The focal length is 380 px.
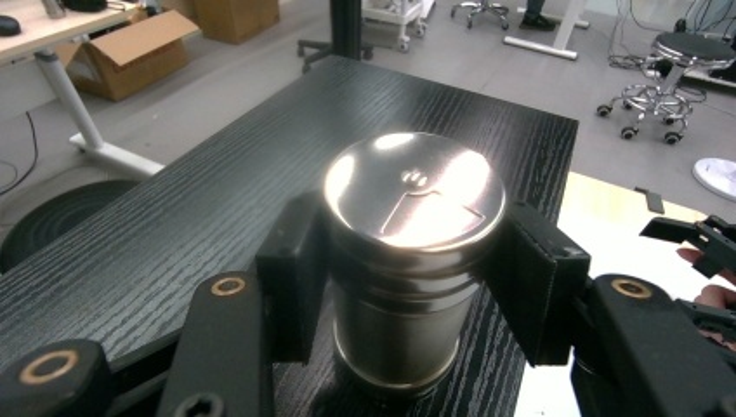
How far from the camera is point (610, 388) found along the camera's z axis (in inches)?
2.47

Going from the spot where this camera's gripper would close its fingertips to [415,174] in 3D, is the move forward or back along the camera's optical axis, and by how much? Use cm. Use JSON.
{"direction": "back", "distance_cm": 3.7}

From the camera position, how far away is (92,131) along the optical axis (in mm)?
1461

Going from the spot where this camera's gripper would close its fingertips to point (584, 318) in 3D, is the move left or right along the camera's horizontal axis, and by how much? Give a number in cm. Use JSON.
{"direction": "right", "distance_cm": 3.0}

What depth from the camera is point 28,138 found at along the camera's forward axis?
1.659 meters

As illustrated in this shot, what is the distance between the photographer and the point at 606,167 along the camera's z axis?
1664 mm

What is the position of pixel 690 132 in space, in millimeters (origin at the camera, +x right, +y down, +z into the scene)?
(1636, -389, 1903)

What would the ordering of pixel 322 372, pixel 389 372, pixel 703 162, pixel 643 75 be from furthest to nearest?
pixel 643 75 > pixel 703 162 > pixel 322 372 > pixel 389 372

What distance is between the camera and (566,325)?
74 millimetres

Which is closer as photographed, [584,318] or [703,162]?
[584,318]

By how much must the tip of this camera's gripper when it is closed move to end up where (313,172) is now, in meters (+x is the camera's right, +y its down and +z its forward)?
(-0.040, -0.027, 0.093)

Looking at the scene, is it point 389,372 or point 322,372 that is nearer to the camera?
point 389,372

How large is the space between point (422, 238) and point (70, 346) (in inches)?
2.26

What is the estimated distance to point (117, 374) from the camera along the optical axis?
6.1cm

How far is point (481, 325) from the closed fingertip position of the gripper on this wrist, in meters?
0.060

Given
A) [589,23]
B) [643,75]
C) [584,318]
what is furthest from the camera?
[589,23]

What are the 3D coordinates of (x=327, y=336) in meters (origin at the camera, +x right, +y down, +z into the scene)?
(-0.015, 0.047, 0.139)

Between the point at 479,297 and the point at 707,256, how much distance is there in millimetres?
340

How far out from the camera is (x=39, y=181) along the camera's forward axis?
4.830 ft

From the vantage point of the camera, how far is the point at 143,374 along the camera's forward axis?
0.065m

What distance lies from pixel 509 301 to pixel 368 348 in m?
0.034

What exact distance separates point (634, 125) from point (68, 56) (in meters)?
2.601

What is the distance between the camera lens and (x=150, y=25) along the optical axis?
1819mm

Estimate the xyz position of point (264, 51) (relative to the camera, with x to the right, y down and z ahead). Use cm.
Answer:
(-66.5, -101.1, 240.5)

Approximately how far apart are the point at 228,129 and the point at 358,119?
3.23 inches

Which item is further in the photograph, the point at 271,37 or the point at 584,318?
the point at 271,37

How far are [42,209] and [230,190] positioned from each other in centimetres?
96.6
